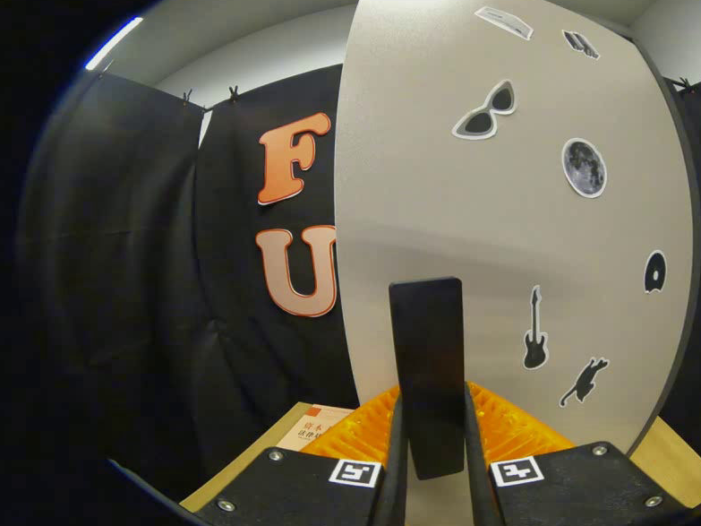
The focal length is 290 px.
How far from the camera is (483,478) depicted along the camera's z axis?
58 millimetres

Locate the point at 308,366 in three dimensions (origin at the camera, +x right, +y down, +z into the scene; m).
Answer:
(-0.149, 0.365, 0.875)

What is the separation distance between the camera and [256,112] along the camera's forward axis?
0.921 metres

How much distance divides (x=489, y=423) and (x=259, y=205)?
0.916 meters

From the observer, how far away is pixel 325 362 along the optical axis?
84.8 cm

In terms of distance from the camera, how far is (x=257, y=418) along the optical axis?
0.927m

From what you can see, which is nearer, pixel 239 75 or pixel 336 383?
pixel 336 383

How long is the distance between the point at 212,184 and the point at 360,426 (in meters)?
1.091

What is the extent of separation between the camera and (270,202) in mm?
873

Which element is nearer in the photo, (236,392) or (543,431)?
(543,431)

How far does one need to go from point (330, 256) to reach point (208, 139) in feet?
2.660

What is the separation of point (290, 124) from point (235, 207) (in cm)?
35.4

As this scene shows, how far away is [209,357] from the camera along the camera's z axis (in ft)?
2.948

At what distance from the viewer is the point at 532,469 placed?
0.165 feet

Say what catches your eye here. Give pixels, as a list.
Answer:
- shoe cabinet door (499, 225)
- light wooden tabletop (687, 467)
- dark flat handle (427, 359)

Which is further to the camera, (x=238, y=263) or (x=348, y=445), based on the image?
(x=238, y=263)

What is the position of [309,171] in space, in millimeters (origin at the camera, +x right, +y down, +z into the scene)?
(-132, -299, 817)

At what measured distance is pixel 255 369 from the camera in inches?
36.72
